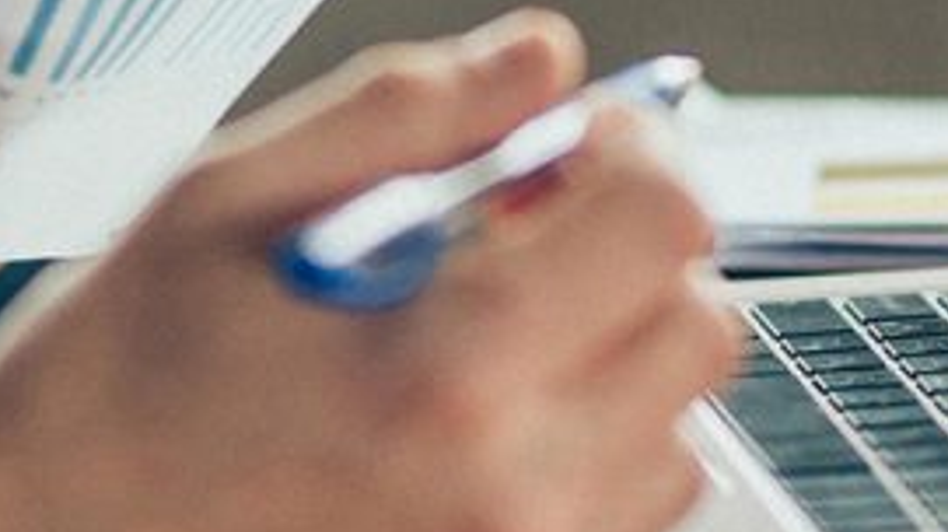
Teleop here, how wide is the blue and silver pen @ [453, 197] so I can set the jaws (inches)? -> 0.4 in
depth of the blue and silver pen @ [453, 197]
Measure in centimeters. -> 85.1 cm
